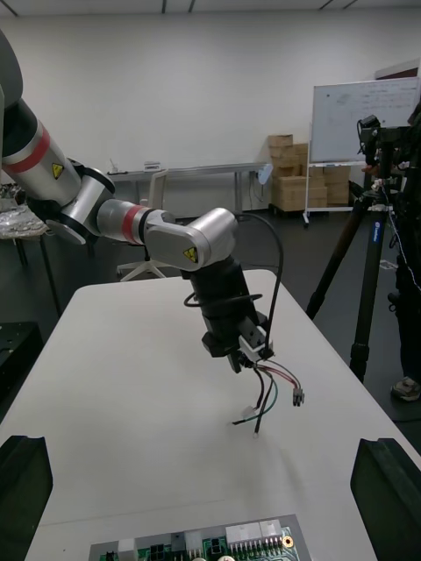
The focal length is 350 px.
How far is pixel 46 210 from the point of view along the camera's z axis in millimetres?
570

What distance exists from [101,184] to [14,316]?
2.46m

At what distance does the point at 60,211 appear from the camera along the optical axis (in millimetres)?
571

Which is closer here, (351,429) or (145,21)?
(351,429)

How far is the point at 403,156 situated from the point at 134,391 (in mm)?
899

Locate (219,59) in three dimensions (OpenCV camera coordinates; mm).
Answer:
(183, -2919, 4478)

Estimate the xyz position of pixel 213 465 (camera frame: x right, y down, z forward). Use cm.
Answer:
(1.3, 29.6, 55.0)

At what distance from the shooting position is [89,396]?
71.9cm

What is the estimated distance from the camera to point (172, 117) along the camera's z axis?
464.2 centimetres

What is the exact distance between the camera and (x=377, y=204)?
3.356 feet

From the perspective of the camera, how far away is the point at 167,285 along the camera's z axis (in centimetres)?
124.8

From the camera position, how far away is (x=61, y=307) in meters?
2.79

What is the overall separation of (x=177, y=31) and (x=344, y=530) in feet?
17.26

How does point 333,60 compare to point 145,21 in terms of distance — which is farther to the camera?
point 333,60

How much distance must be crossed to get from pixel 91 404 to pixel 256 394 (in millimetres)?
335

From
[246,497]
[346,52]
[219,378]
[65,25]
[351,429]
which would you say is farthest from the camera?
[346,52]

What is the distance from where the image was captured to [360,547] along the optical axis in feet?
1.40

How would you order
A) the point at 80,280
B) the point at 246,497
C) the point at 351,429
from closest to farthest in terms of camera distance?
the point at 246,497 < the point at 351,429 < the point at 80,280

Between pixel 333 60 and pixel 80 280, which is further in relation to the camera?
pixel 333 60

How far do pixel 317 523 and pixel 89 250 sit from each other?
3.94 m

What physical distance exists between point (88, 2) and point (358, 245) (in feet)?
13.77

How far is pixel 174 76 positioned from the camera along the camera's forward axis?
14.722 feet

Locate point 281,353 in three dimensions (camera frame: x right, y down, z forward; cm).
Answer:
(18.1, 17.1, 81.7)
